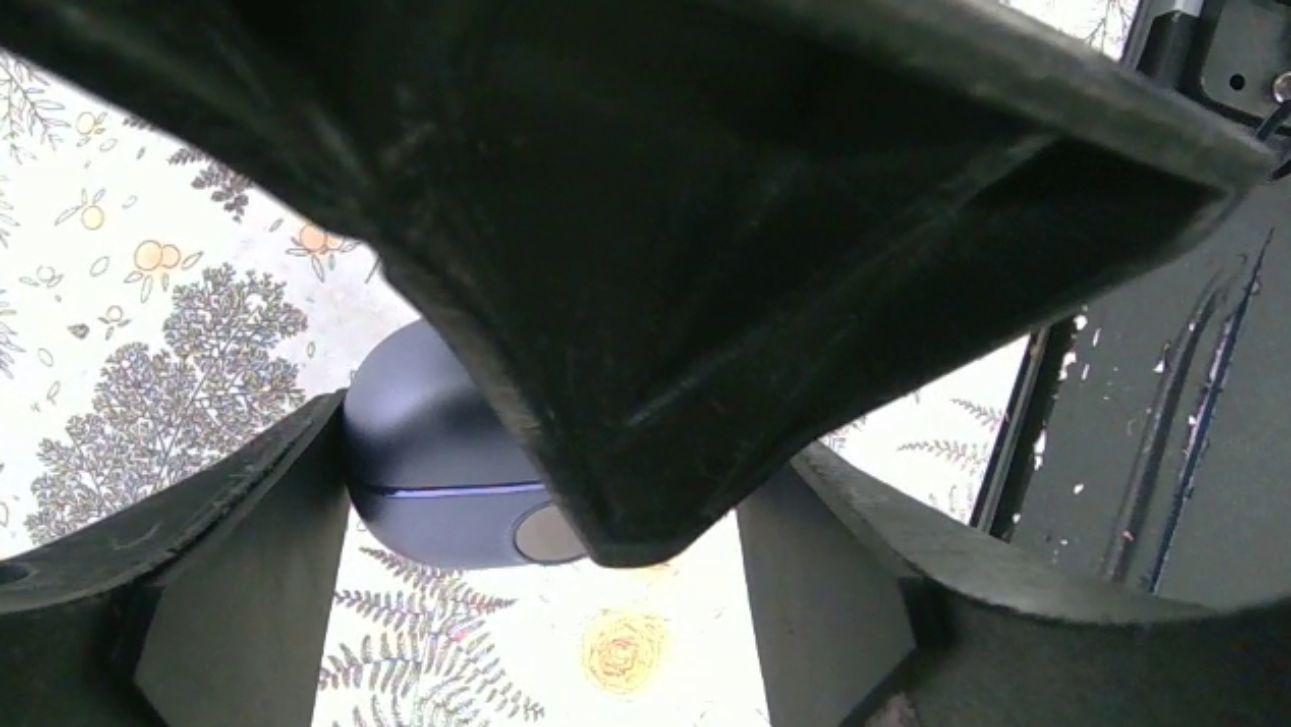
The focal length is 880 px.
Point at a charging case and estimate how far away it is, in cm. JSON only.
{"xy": [430, 465], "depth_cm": 12.3}
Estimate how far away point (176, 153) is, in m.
0.316
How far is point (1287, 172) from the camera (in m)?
0.327
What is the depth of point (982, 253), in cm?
7.2
